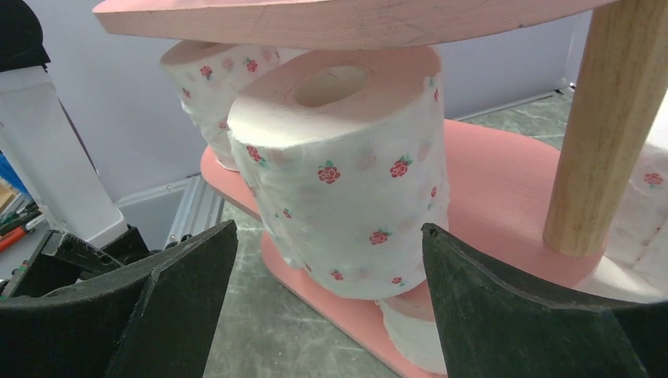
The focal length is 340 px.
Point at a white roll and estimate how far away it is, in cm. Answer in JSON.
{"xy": [335, 121], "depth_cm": 14.1}
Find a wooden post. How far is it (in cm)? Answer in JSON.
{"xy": [622, 82], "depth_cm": 12.7}
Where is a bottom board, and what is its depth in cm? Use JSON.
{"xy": [502, 164], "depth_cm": 26.5}
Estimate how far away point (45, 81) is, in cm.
32.4
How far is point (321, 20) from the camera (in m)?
0.104
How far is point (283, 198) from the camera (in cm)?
16.0
